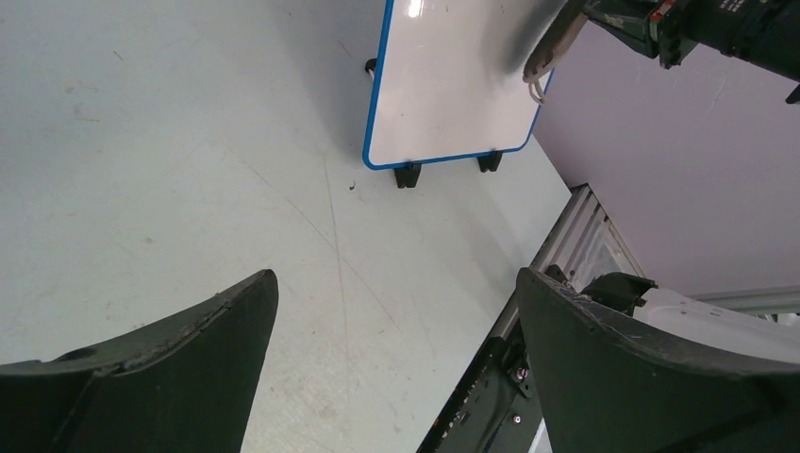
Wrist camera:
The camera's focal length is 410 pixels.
**Question:** How much farther forward along the gripper's axis is the small glossy whiteboard at 454,109 than the fingertips?
**Answer:** 33.0 cm

**Question:** Which way should I jog the tool to line it up with the small glossy whiteboard at 454,109, left or right?
**Answer:** right

